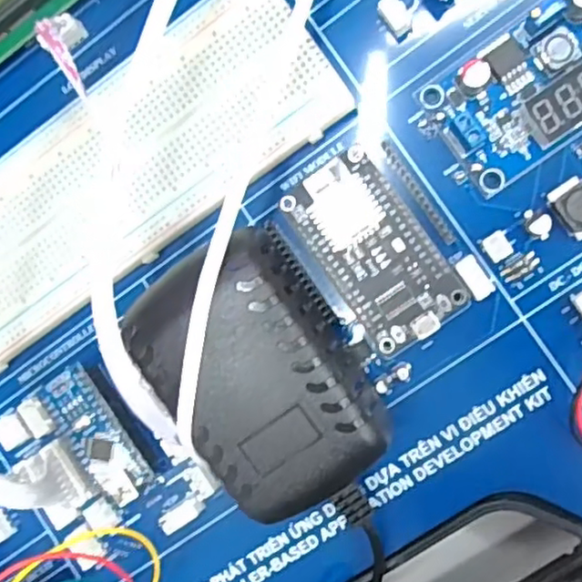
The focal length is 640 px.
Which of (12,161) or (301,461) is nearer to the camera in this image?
(301,461)

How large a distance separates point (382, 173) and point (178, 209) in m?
0.066

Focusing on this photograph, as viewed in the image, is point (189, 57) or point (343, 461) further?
point (189, 57)

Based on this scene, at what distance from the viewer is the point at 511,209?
0.195 m

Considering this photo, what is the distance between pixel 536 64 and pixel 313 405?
12.0 centimetres

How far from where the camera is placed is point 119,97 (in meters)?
0.205

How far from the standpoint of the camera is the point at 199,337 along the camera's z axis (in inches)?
6.92

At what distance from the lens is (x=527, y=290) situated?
7.70 inches

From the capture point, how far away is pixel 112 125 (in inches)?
8.13

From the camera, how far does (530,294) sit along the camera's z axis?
19.5 cm

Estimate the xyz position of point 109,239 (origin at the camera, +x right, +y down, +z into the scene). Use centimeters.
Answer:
(-5.8, -1.7, 20.9)

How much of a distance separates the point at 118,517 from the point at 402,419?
0.335 ft

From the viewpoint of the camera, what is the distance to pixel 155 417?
0.568ft

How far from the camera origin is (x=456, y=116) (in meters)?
0.194

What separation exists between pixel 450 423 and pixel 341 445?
0.045 meters

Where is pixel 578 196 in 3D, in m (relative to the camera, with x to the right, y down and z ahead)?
(0.084, -0.028, 0.185)

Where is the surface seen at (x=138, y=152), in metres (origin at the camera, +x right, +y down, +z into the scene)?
(-0.049, -0.044, 0.207)

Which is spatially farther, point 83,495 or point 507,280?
point 83,495

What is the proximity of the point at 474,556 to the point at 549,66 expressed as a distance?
0.572 ft

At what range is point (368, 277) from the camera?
0.191 m

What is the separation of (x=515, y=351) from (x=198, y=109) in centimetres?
12.5
